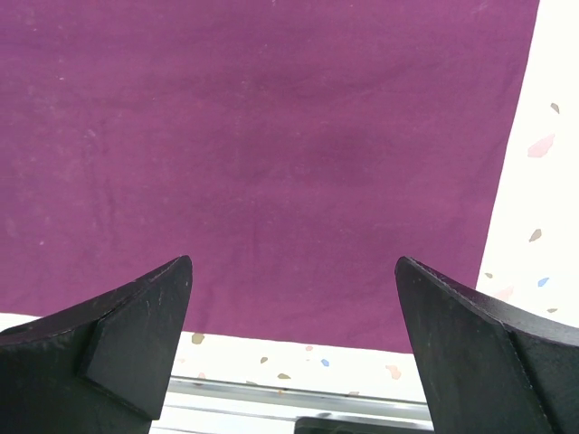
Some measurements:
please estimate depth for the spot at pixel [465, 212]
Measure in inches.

10.6 inches

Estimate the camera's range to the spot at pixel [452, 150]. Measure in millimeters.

255 millimeters

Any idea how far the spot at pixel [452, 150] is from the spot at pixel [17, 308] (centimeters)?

40.4 centimeters

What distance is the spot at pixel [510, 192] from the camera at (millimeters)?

264 millimeters

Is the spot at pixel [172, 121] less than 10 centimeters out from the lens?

no

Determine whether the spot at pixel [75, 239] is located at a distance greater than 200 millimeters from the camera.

yes

